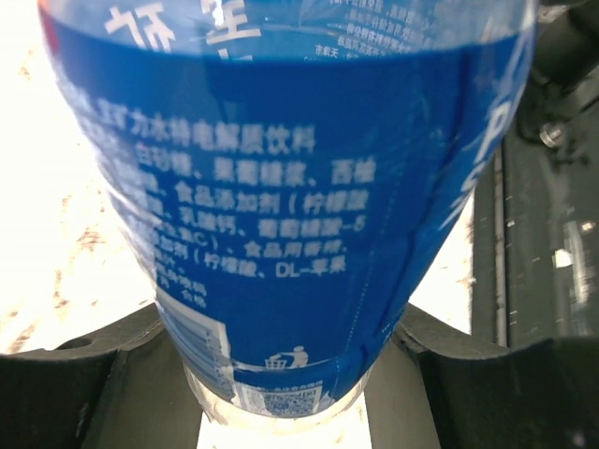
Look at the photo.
Q1. Which has the larger depth value, the point at (510, 313) or the point at (385, 379)?
A1. point at (510, 313)

Q2. I'd like to know which is nearer the camera: the point at (525, 181) or the point at (522, 328).
A2. point at (522, 328)

Q3. Which is more close to camera, the point at (515, 287) or the point at (5, 260)?
A3. point at (5, 260)

Q4. What's the distance between the point at (515, 287) and the point at (257, 417) in inches? Just the number.
A4. 11.6

Q5. What distance is the point at (257, 417) from the camera at in inches? Just the number.
A5. 3.4

Q6. Please compute the straight-line distance between the point at (522, 328) and the point at (385, 379). Report lengths in inches. Just the number.
A6. 10.2

